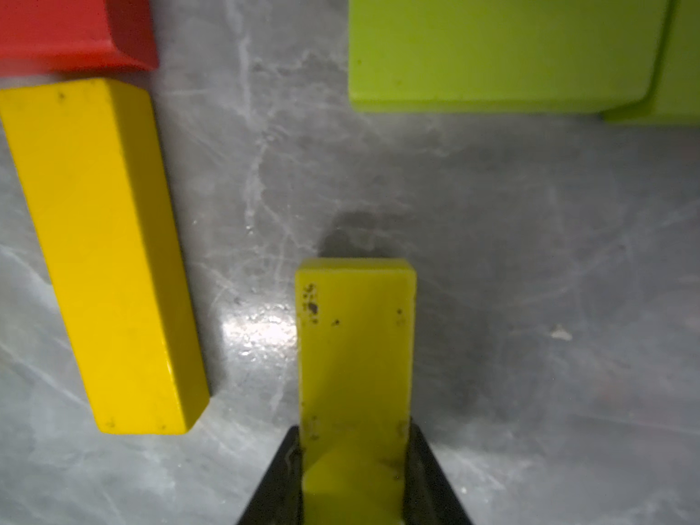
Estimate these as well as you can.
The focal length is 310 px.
- What's the depth to the outer green block at pixel (527,55)?
- The outer green block at pixel (527,55) sits about 2.4 inches away.
- Whats the length of the yellow block at pixel (80,128)
- close to 3.5 inches
- Guess how far the yellow block at pixel (80,128) is from the lens.
- 2.8 inches.
